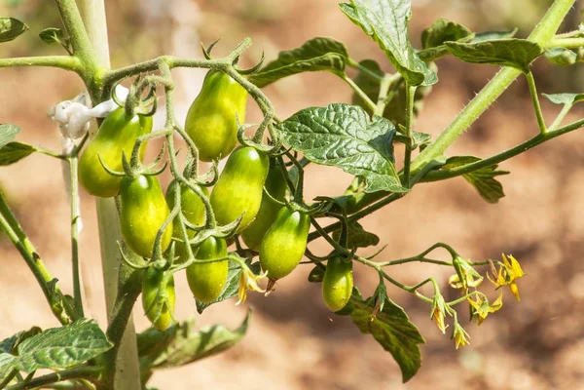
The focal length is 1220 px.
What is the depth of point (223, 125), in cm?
56.7
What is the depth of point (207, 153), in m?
0.568
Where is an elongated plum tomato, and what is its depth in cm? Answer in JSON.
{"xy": [216, 115], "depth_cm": 56.5}
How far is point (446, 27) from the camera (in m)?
0.742
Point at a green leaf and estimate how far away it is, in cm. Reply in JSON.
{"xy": [346, 142], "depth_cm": 58.0}
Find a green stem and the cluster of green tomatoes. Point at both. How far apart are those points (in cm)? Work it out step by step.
Green stem: pixel (76, 232), depth ~ 66.8 cm
Cluster of green tomatoes: pixel (227, 201), depth ~ 55.4 cm
Difference across the image ~ 9.0 cm
Depth difference = 66.8 - 55.4 = 11.4 cm
Total distance = sqrt(difference across the image**2 + depth difference**2) = sqrt(9.0**2 + 11.4**2) = 14.5 cm
